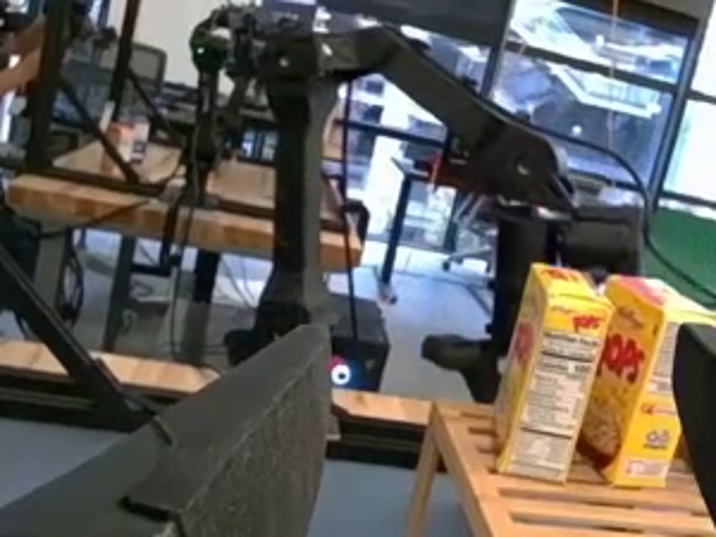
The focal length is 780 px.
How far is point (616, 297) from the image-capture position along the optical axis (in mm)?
499

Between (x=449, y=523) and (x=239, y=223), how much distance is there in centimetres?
117.8

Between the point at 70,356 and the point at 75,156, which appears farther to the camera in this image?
the point at 75,156

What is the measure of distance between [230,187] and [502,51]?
9.263ft

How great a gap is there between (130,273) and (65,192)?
1162mm

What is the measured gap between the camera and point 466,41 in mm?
4395

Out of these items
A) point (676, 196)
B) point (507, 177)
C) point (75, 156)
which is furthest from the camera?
point (676, 196)

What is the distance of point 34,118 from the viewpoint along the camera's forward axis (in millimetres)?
1841

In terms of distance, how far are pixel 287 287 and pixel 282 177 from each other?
0.107 meters

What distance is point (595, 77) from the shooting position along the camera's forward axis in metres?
4.500

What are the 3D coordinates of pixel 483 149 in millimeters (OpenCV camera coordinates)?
(112, -106, 679)

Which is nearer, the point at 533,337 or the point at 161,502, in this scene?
the point at 161,502

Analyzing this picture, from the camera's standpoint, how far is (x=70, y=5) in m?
1.795

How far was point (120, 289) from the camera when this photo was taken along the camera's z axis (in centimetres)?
286.5

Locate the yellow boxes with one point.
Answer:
[597,371]

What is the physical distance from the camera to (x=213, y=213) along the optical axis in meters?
1.826

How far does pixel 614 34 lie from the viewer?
4.439 m

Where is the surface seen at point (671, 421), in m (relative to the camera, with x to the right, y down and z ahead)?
(0.197, 0.096, 0.472)
